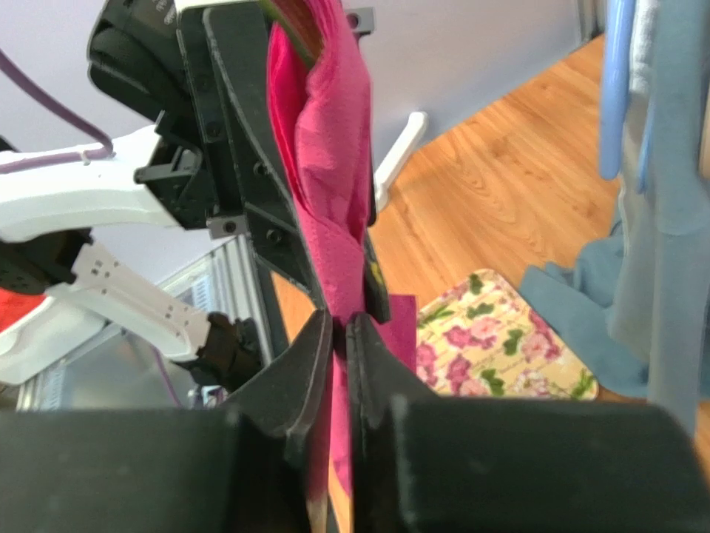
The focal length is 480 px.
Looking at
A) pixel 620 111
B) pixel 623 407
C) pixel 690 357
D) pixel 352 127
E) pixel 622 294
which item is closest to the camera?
pixel 623 407

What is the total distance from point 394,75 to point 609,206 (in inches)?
15.44

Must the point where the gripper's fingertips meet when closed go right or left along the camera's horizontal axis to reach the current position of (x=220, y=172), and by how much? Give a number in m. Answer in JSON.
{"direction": "left", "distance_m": 0.057}

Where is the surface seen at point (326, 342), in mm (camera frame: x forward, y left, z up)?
(118, 7, -19)

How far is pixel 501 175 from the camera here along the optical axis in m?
0.738

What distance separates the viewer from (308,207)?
14.1cm

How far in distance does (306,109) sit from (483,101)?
32.68 inches

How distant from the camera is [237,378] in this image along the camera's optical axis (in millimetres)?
699

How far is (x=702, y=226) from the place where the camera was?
9.42 inches

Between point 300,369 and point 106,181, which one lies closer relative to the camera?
point 300,369

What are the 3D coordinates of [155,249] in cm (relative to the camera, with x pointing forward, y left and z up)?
(93.1, 39.6, 3.3)

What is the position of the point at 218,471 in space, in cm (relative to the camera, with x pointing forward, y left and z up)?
(3.3, 1.0, -1.4)

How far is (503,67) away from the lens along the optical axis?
33.08 inches

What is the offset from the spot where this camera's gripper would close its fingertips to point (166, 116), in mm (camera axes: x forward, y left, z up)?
(124, 104, 104)

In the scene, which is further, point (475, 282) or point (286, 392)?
point (475, 282)

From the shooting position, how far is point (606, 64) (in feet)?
0.768

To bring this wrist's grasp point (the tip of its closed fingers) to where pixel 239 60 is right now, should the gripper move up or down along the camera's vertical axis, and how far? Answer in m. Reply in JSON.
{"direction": "up", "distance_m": 0.093}

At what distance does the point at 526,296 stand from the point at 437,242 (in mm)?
168

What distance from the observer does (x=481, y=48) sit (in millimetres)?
802

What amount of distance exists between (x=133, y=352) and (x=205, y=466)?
3.206ft

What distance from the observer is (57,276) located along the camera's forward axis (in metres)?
0.449

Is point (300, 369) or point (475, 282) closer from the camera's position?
point (300, 369)

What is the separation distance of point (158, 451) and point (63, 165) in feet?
1.324

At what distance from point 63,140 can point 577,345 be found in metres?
0.770

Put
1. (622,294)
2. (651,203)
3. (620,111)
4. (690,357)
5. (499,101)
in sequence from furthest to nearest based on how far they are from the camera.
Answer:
1. (499,101)
2. (622,294)
3. (690,357)
4. (651,203)
5. (620,111)

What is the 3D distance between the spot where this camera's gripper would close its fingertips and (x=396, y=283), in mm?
571

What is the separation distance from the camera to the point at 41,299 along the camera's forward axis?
3.071ft
